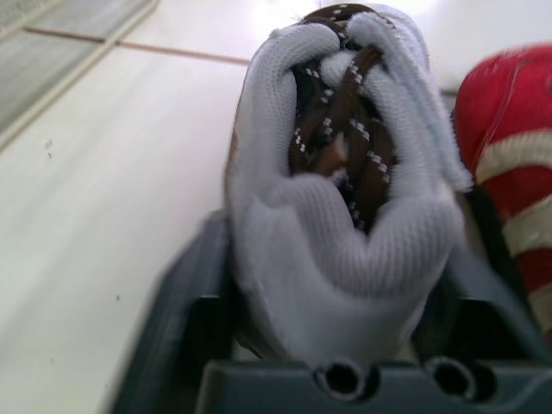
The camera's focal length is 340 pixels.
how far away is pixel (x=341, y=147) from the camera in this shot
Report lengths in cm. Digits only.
7.1
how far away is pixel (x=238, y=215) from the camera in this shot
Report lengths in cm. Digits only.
7.0
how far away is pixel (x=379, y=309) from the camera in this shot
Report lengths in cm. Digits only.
5.7
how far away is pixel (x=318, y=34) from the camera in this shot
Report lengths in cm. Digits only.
8.0
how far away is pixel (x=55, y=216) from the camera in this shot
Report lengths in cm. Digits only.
12.2
